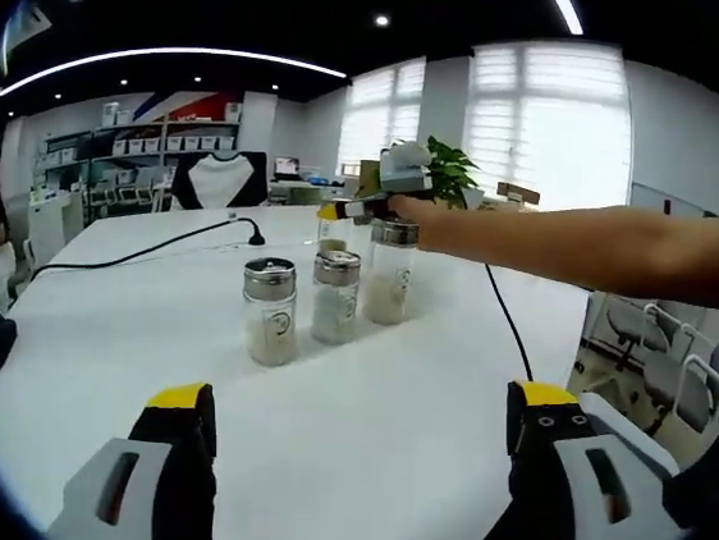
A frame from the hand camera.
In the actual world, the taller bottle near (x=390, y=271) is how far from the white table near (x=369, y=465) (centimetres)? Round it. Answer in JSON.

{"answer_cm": 20}

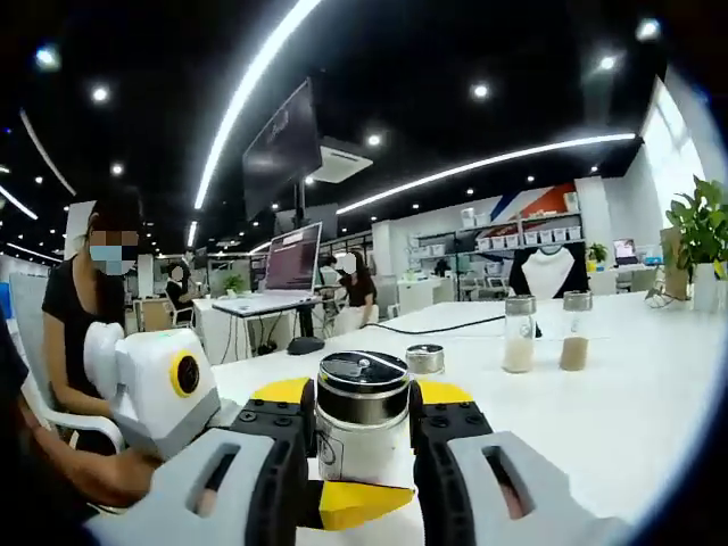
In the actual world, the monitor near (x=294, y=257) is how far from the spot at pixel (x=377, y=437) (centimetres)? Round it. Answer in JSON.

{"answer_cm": 79}

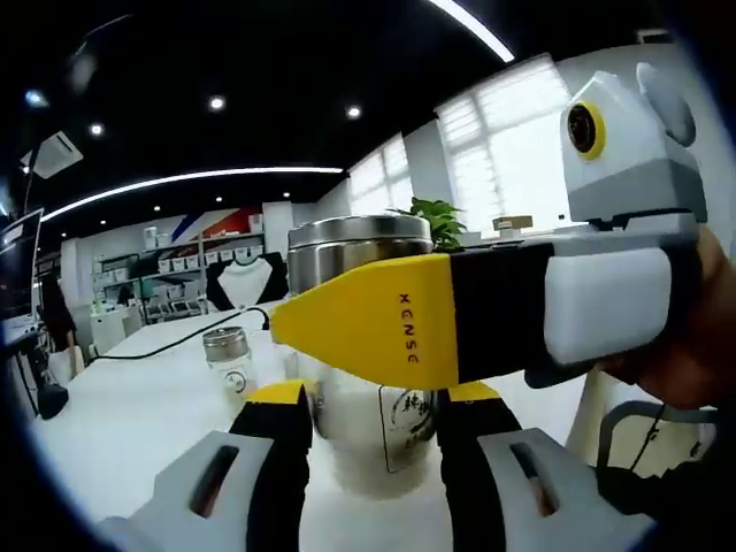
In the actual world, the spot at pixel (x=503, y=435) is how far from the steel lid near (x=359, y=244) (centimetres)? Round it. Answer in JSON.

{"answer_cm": 7}

